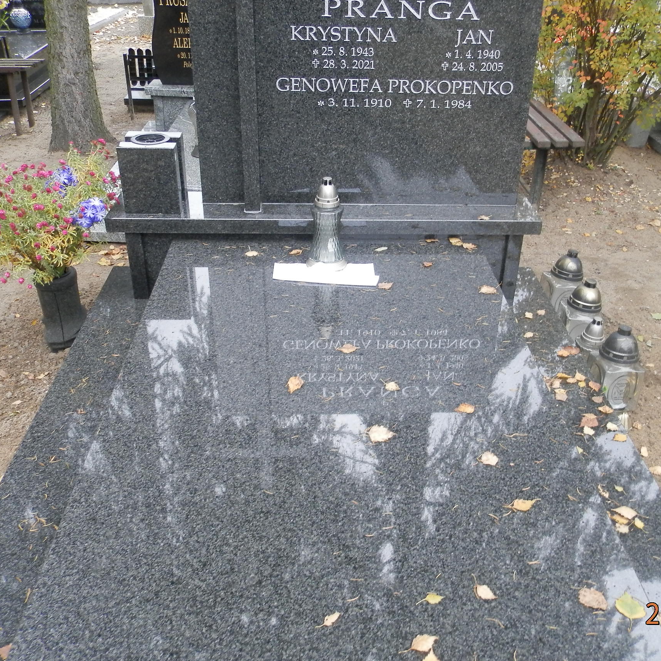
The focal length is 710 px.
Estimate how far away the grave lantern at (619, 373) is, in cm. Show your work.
Edges: (609, 334), (632, 410)
Physical size ≈ 26.5 cm
Size in the image = √((632 − 609)² + (410 − 334)²) = 79 px
Depth = focal length × physical size ÷ size in the image = 710 × 26.5 ÷ 79 = 238.2 cm
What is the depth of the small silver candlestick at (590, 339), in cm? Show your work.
Edges: (603, 319), (580, 348)
Physical size ≈ 12.7 cm
Size in the image = √((603 − 580)² + (348 − 319)²) = 37 px
Depth = focal length × physical size ÷ size in the image = 710 × 12.7 ÷ 37 = 243.7 cm
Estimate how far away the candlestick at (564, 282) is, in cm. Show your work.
Edges: (573, 249), (559, 314)
Physical size ≈ 27.3 cm
Size in the image = √((573 − 559)² + (314 − 249)²) = 66 px
Depth = focal length × physical size ÷ size in the image = 710 × 27.3 ÷ 66 = 293.7 cm
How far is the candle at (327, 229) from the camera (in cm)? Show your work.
Edges: (331, 177), (321, 266)
Physical size ≈ 29.5 cm
Size in the image = √((331 − 321)² + (266 − 177)²) = 90 px
Depth = focal length × physical size ÷ size in the image = 710 × 29.5 ÷ 90 = 232.7 cm
